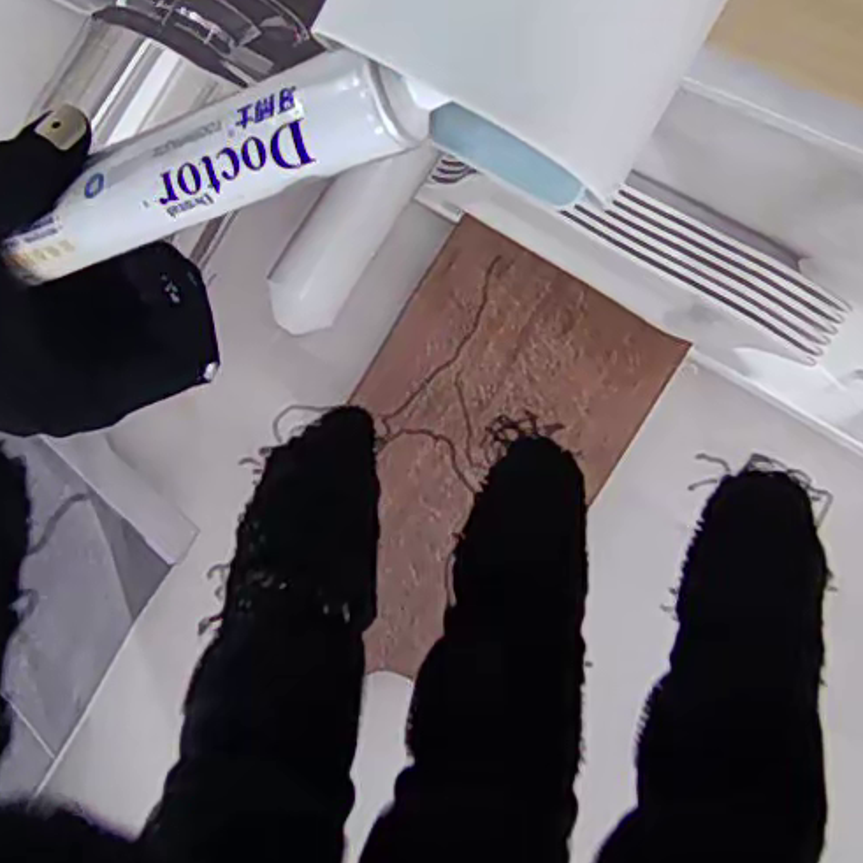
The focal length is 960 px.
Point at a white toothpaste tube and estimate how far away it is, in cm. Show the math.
Pixel: (319, 122)
Edges: (190, 114), (226, 213)
Size in the image = √((226 - 190)² + (213 - 114)²) = 105 px
Real size ≈ 3.2 cm
Depth = focal length × real size / size in the image = 960 × 3.2 / 105 = 29.3 cm
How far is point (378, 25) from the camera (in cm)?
25.0
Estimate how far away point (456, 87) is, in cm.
24.3
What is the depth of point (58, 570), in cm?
68.5
